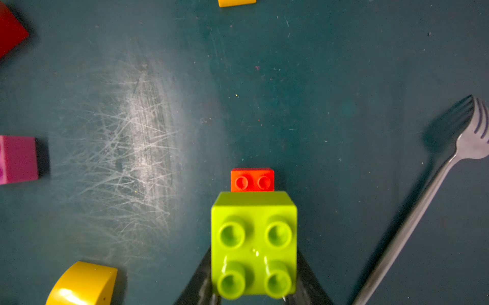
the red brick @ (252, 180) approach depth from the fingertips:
4 centimetres
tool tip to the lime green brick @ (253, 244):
3 centimetres
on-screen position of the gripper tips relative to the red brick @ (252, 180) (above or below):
below
